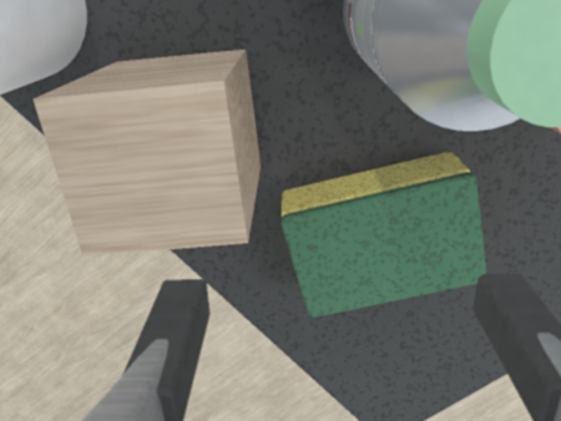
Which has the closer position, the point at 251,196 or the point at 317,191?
the point at 251,196

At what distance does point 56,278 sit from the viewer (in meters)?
1.167

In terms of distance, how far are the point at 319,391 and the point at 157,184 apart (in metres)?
1.251

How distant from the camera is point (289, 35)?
0.221m

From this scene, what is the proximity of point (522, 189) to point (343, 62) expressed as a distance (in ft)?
0.380

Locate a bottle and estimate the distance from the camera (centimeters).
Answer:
[506, 45], 8.6 centimeters

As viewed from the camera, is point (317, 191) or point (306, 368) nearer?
point (317, 191)

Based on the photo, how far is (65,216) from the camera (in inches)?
43.19

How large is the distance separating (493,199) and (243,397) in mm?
1201

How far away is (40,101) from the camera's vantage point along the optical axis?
0.155m

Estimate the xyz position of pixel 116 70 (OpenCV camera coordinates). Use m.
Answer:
(-0.067, -0.057, 0.200)

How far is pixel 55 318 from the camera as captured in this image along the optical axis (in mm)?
1217

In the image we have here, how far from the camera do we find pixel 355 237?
224 mm

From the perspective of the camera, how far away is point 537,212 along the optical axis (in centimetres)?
25.6

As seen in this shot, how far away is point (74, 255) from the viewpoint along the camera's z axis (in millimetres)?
1140

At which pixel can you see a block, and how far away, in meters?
[156,152], 0.161 meters

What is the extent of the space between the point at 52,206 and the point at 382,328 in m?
0.979

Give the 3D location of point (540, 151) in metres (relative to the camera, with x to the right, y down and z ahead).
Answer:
(0.131, -0.030, 0.242)

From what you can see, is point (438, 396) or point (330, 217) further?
point (438, 396)

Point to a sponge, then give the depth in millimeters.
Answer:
(384,234), 224 millimeters
